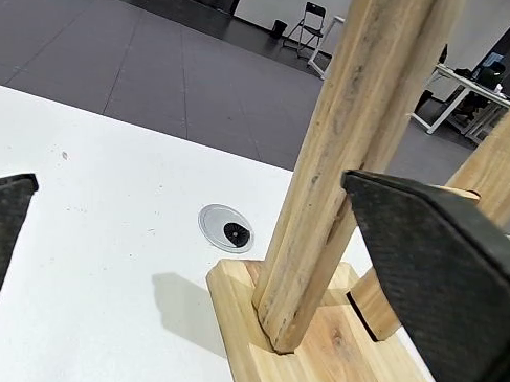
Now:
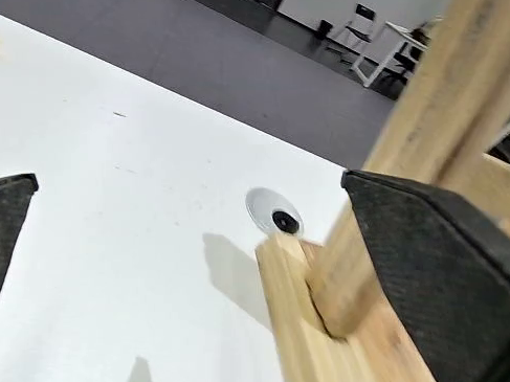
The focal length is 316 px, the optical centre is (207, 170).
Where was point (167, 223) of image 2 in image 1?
[116, 254]
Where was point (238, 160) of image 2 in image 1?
[188, 180]
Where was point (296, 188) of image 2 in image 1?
[247, 199]
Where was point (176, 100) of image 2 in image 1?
[124, 128]
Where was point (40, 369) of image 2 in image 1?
out of view
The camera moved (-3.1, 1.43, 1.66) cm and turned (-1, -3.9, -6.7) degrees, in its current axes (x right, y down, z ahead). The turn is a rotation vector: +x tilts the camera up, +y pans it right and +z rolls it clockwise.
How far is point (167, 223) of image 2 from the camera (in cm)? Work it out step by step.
Same point in image 1: (116, 254)
Lens distortion: small
With the camera's turn undone = (116, 254) rotated by (1, 3.9, 6.7) degrees = (131, 237)
Shift in x = 131 - 167 = -36 px
Pixels from centre = 131 - 207 = -76 px
Depth = (focal length * move right - pixels from centre * move ahead) / shift = (316 * (-3.1) - (-76) * 1.66) / (-36) = (-979.6 - (-126.16)) / (-36) = -853.44 / (-36) = 23.7 cm
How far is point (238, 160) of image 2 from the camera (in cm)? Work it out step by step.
Same point in image 1: (188, 180)
Lens distortion: small
With the camera's turn undone = (188, 180) rotated by (1, 3.9, 6.7) degrees = (209, 173)
Shift in x = 209 - 238 = -29 px
Pixels from centre = 209 - 207 = 2 px
Depth = (focal length * move right - pixels from centre * move ahead) / shift = (316 * (-3.1) - 2 * 1.66) / (-29) = (-979.6 - 3.32) / (-29) = -982.92 / (-29) = 33.9 cm
